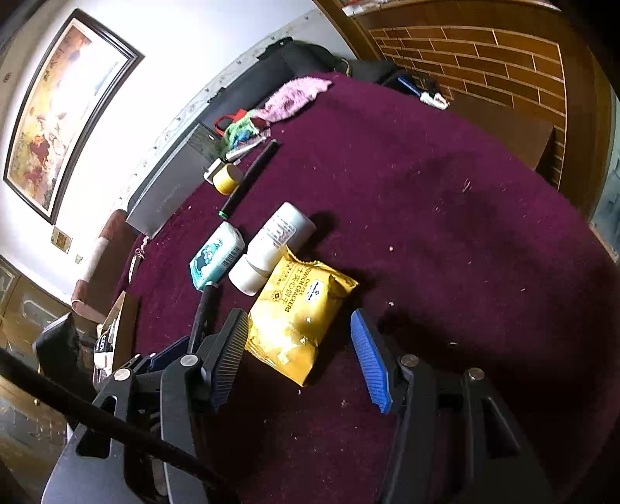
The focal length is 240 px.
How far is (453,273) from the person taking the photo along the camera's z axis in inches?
4.35

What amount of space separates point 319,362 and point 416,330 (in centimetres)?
6.1

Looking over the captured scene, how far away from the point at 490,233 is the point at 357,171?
0.130m

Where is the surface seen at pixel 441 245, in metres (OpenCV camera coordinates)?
(0.084, -0.006, 0.122)

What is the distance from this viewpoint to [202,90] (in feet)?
4.068

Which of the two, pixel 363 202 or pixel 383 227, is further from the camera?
pixel 363 202

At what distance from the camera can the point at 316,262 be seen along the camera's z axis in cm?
15.1

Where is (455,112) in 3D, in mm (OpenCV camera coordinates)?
(461, -420, 495)

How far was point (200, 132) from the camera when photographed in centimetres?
49.9

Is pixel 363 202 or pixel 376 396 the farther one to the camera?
pixel 363 202

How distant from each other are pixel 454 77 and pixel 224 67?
137.1 cm

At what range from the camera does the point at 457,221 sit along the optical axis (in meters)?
0.121

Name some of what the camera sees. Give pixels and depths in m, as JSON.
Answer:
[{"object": "yellow cracker packet", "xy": [298, 306], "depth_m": 0.136}]

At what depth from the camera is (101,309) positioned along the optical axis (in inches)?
43.41

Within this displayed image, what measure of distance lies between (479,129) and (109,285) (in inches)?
71.67

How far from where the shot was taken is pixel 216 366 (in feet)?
0.236

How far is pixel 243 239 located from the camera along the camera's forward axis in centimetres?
26.2
